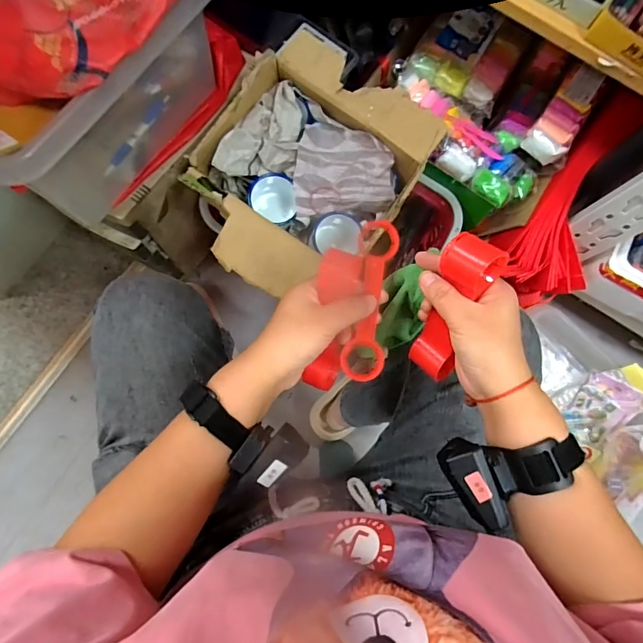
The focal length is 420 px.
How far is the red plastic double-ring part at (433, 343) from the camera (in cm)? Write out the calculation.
Edge pixels: (484, 241), (417, 365)
Real size ≈ 12.5 cm
Size in pixels = √((484 - 417)² + (365 - 241)²) = 141 px
Depth = focal length · real size / size in pixels = 420 · 12.5 / 141 = 37.2 cm
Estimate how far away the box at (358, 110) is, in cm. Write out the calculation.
Edge pixels: (396, 89), (253, 286)
Real size ≈ 35.6 cm
Size in pixels = √((396 - 253)² + (286 - 89)²) = 243 px
Depth = focal length · real size / size in pixels = 420 · 35.6 / 243 = 61.5 cm
